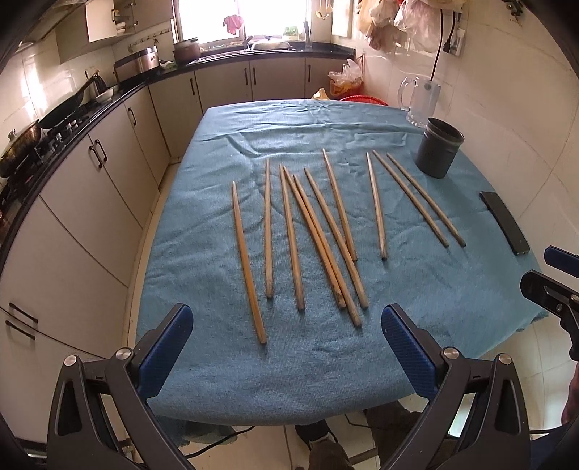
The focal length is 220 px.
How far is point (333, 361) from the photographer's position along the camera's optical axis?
0.180 m

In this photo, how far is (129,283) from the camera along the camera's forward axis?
3.051 ft

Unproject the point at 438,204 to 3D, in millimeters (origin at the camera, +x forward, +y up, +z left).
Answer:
(314, 62, -256)

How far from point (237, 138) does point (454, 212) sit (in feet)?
1.430

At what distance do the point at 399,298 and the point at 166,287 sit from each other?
263 mm

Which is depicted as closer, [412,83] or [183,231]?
[183,231]

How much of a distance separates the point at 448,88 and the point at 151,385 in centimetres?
97.8

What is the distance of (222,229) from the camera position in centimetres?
27.5

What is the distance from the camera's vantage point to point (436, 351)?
65 mm

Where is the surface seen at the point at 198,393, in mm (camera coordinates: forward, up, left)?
(159, -142, 84)

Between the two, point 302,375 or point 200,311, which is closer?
point 302,375

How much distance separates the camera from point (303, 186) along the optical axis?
32.5 centimetres

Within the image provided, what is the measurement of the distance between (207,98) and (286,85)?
1.800 feet

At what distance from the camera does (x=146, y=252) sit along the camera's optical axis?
110.8 cm

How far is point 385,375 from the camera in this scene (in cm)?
16.7

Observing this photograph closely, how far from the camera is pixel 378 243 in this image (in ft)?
0.871

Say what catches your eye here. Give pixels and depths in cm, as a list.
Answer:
- blue cloth (290, 362): 18.2 cm
- dark round holder (439, 148): 31.2 cm

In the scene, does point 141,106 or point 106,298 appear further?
point 141,106
